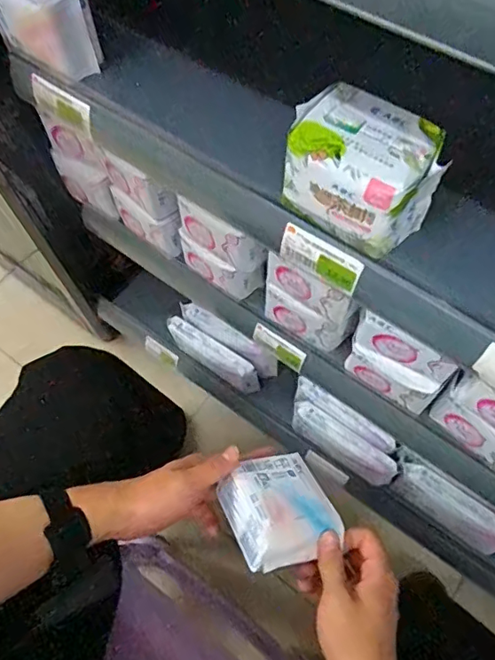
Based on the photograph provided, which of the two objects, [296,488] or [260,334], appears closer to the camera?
[296,488]

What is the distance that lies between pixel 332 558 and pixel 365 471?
1.229ft

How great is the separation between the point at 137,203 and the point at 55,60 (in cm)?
18.6

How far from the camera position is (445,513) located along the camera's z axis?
0.757 meters

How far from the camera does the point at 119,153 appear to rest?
583mm

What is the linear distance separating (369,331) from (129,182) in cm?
34.0

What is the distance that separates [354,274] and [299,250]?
0.055m

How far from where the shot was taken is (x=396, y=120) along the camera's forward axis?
39.5 cm

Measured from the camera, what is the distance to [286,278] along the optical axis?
58.3cm

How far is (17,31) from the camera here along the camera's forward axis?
511 millimetres

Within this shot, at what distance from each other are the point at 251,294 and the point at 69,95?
32.6cm

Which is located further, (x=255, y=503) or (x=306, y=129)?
(x=255, y=503)

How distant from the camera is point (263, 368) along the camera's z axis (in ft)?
2.903

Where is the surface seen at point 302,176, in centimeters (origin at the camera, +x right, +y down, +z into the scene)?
(4.4, -12.4, 41.2)

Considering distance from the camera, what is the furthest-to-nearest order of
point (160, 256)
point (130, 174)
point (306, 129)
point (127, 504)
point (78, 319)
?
point (78, 319) → point (160, 256) → point (130, 174) → point (127, 504) → point (306, 129)

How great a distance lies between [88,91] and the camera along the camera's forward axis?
20.35 inches

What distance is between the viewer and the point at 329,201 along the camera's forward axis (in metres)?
0.414

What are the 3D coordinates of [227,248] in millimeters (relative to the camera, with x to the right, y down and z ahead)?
(-23, -94, 596)

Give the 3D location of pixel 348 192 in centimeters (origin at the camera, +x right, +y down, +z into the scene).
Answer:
(7.7, -10.5, 39.2)

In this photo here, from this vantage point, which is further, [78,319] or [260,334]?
[78,319]

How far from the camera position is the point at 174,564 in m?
0.857

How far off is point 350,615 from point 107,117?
1.685 feet

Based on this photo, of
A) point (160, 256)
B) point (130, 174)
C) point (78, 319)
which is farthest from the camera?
point (78, 319)
